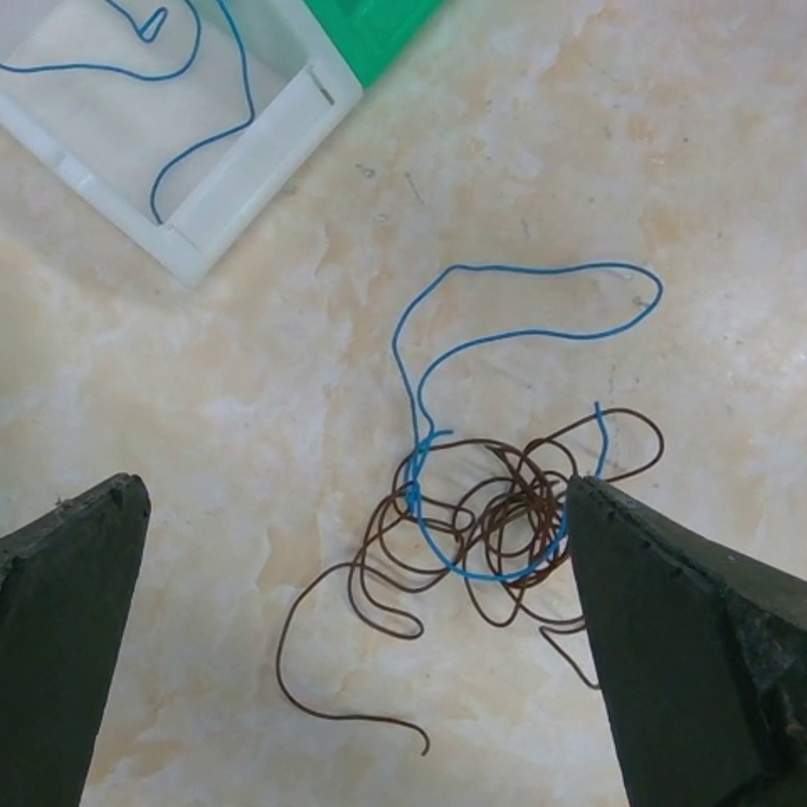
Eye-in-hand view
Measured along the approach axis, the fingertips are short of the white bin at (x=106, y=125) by 10.4 inches.
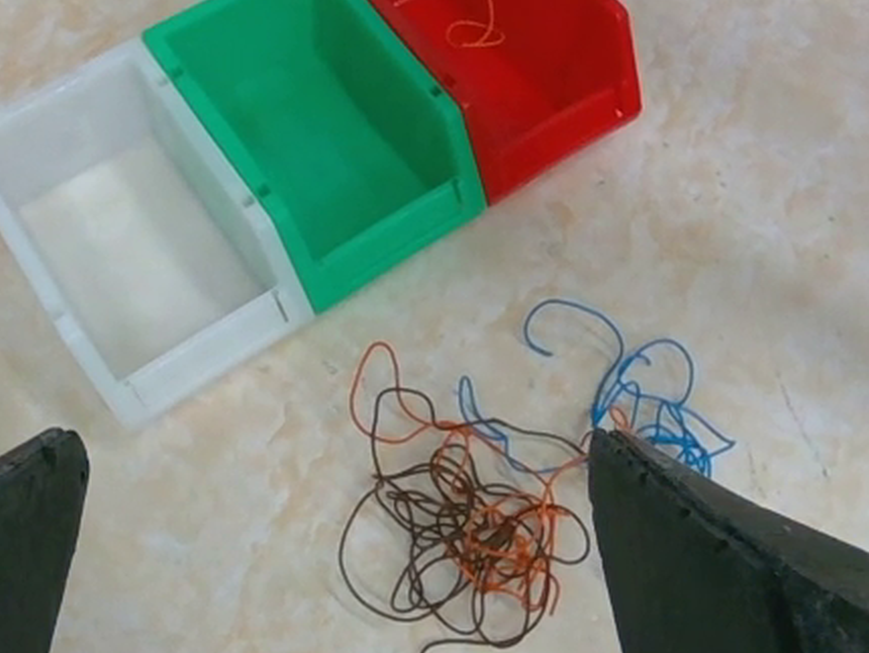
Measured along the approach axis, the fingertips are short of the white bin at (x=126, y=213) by 12.8 inches.
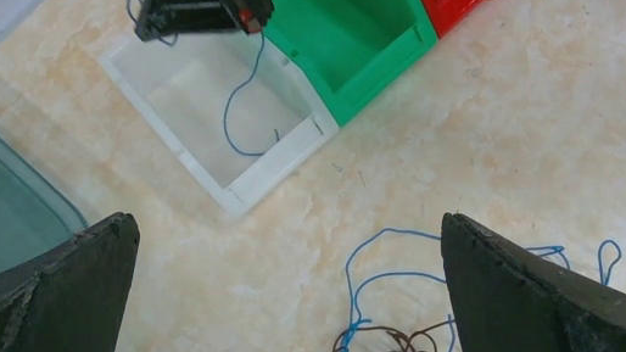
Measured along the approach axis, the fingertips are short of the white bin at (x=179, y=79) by 12.5 inches.
